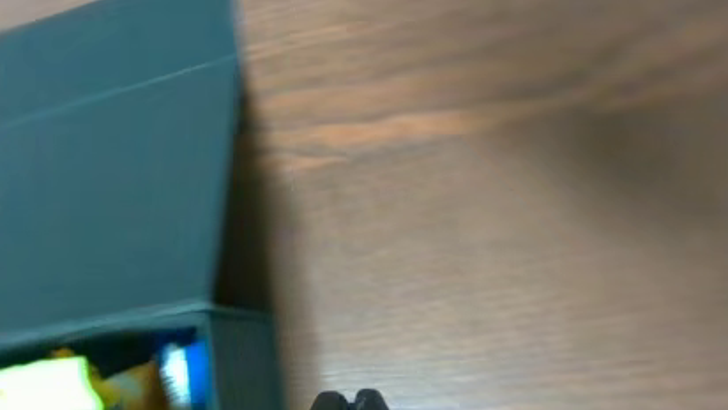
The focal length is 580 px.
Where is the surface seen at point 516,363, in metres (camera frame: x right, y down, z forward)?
(0.079, 0.082, 0.297)

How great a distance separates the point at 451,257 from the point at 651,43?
15.7 centimetres

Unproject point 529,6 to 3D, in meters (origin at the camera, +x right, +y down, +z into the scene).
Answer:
(0.094, -0.114, 0.336)

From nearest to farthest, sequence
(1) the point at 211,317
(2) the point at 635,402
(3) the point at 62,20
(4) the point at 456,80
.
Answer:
(1) the point at 211,317 → (2) the point at 635,402 → (4) the point at 456,80 → (3) the point at 62,20

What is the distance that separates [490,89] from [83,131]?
0.257 m

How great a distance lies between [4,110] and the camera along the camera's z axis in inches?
16.07

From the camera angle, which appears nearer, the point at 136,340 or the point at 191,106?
the point at 136,340

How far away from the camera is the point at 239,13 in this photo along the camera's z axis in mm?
379

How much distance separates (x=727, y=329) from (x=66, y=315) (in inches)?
12.56

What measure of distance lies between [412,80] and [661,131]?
13.7 cm

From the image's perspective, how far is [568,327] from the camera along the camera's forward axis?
0.296m

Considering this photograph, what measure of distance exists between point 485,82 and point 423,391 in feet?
0.577

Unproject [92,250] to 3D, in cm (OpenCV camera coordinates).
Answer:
(-14.1, 2.3, 29.2)

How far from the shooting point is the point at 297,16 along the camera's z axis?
36.9 cm

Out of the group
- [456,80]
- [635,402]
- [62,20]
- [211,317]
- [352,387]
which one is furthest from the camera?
[62,20]

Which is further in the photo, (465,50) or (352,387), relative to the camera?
(465,50)

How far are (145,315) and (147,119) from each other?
14.7cm

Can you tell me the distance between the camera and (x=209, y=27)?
382mm

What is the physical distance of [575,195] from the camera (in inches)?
12.14

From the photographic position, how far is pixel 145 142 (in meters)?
0.339

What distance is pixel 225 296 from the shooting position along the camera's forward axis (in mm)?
341

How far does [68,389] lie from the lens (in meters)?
0.259

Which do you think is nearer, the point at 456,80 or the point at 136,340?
the point at 136,340
